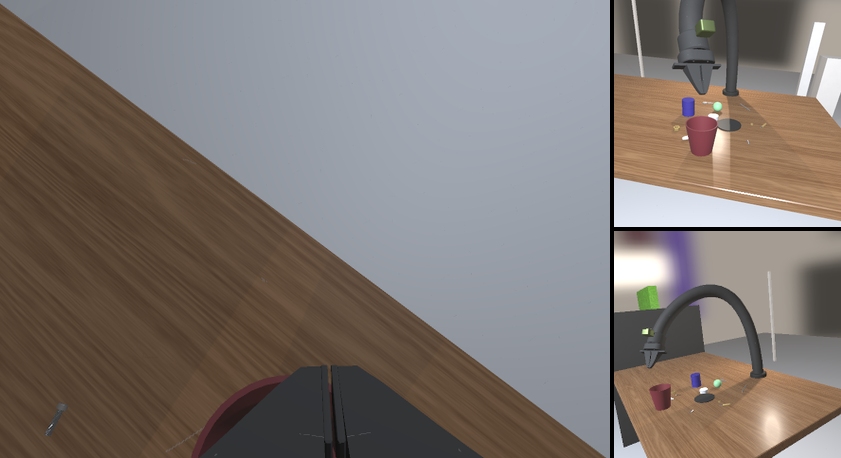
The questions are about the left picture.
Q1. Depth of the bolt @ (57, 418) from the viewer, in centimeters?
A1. 27.4

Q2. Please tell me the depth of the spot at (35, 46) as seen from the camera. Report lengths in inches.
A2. 15.9

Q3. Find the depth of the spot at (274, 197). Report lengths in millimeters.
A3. 1031

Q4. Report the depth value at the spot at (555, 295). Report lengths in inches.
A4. 37.3

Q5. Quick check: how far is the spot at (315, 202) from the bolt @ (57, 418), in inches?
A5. 31.3

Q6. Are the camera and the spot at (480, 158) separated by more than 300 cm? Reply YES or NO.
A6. NO.

